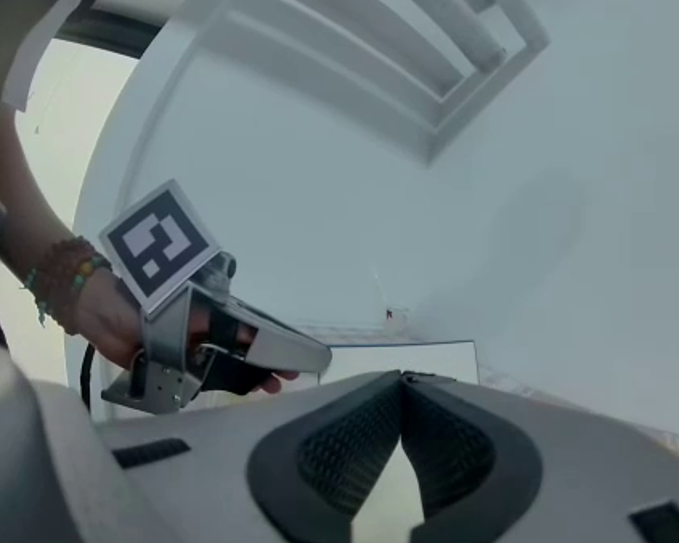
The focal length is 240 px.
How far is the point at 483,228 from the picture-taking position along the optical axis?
638 mm

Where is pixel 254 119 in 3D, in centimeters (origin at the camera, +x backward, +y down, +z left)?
(-66.3, -44.6, 27.7)

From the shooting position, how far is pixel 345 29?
2.324 ft

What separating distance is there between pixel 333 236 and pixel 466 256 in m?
0.436

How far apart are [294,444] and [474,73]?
4.135 feet

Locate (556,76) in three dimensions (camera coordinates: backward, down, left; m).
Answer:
(-0.417, -0.621, -0.641)

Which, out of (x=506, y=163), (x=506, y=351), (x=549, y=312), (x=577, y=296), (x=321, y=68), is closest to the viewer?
(x=577, y=296)

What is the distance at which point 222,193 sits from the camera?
2.166 ft

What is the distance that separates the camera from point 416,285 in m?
0.873

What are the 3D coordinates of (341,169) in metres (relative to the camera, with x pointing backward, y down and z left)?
(-0.783, -0.342, 0.004)

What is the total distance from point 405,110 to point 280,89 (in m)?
0.508

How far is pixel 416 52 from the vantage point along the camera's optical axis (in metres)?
0.762

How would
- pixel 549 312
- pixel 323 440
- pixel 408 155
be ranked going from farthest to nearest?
pixel 408 155, pixel 549 312, pixel 323 440

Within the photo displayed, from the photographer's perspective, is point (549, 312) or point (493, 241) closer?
point (549, 312)

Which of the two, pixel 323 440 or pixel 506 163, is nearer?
pixel 323 440

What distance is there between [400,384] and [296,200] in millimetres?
716

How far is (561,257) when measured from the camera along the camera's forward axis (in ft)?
1.378

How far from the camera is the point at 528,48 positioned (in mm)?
494

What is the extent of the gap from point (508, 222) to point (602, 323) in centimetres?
36.9

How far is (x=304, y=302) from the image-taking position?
0.781 metres

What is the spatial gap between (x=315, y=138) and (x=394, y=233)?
0.435 meters

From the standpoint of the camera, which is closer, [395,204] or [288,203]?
[288,203]

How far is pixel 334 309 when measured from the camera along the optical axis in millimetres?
821
